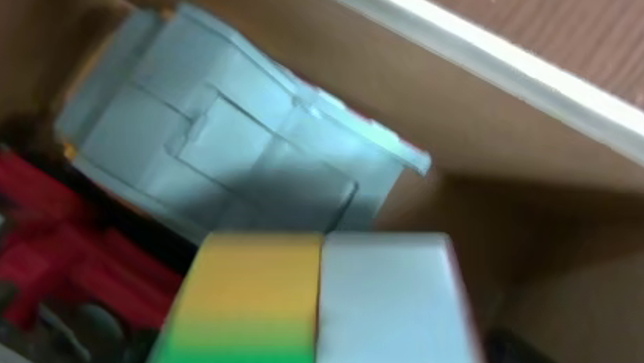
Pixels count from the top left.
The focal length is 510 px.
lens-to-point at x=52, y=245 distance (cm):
12.5
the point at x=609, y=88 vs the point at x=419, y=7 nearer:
point at x=419, y=7
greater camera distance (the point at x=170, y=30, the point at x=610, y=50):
point at x=610, y=50
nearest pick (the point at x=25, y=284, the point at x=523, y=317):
point at x=25, y=284
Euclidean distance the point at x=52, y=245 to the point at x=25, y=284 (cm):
1.4
